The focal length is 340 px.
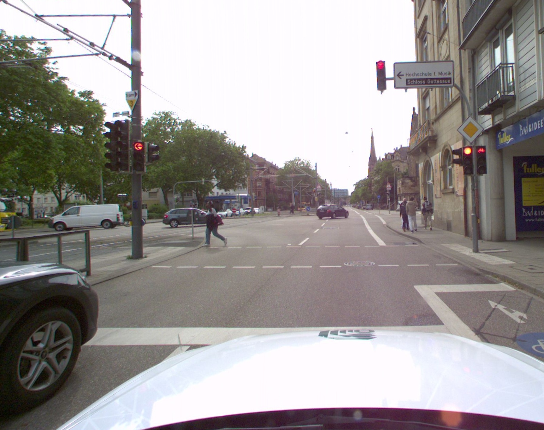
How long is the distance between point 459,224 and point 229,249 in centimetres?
927

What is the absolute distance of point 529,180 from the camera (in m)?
10.5

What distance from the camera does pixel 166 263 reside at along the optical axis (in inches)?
372

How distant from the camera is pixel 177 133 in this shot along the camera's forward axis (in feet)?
248

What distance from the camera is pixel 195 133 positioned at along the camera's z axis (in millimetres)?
69280

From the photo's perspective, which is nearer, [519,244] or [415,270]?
[415,270]

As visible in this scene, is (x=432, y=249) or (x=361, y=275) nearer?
(x=361, y=275)

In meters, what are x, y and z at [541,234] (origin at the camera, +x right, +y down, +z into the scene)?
(9.72, 0.73, 10.76)

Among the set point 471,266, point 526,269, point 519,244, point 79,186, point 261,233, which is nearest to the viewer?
point 526,269

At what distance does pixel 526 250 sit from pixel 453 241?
3.04m

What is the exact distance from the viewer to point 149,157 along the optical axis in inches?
410

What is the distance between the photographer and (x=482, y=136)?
35.7 feet

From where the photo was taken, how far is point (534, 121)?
8.15 metres

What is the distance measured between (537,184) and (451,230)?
14.4 feet

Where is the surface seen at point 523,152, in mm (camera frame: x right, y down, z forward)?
(8847, -2173, 10505)

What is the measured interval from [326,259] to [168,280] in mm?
3917

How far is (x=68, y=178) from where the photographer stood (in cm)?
7984

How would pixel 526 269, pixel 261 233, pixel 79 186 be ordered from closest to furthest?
pixel 526 269 < pixel 261 233 < pixel 79 186

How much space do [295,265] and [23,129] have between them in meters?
32.1

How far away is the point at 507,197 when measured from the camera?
10693 millimetres

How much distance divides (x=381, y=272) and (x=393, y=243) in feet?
19.0

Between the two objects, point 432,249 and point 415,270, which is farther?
point 432,249

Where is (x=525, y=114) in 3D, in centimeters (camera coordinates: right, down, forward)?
(794, -312, 931)
